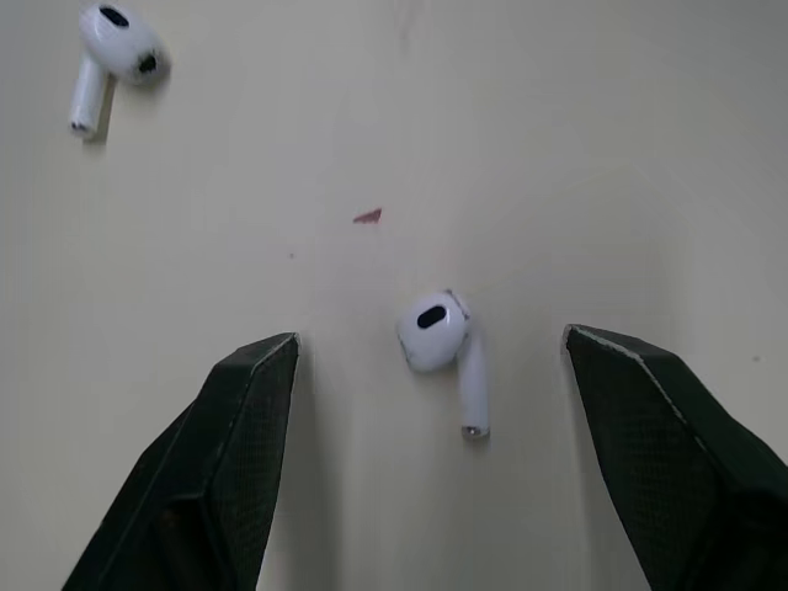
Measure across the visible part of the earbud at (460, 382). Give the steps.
Physical size ≈ 3.1 cm
Endpoints: (421, 301), (486, 436)
Size in pixels = sqrt((486 - 421)^2 + (436 - 301)^2) = 150 px
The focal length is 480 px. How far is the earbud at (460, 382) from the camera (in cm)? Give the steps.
Distance = focal length * physical size / size in pixels = 480 * 3.1 / 150 = 9.9 cm
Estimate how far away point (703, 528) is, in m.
0.061
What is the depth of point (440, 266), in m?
0.108
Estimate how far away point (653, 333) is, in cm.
10.4
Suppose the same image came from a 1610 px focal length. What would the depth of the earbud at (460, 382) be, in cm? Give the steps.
Distance = focal length * physical size / size in pixels = 1610 * 3.1 / 150 = 33.3 cm
